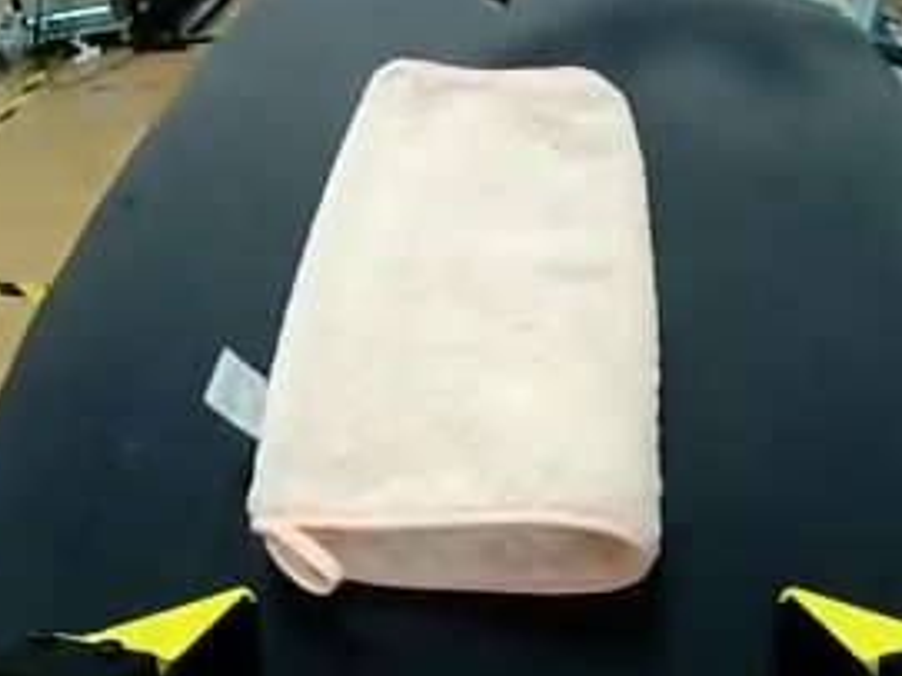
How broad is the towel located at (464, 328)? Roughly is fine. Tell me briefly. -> 18 centimeters or so.
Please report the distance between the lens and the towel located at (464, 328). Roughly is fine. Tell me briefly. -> Approximately 32 centimeters.
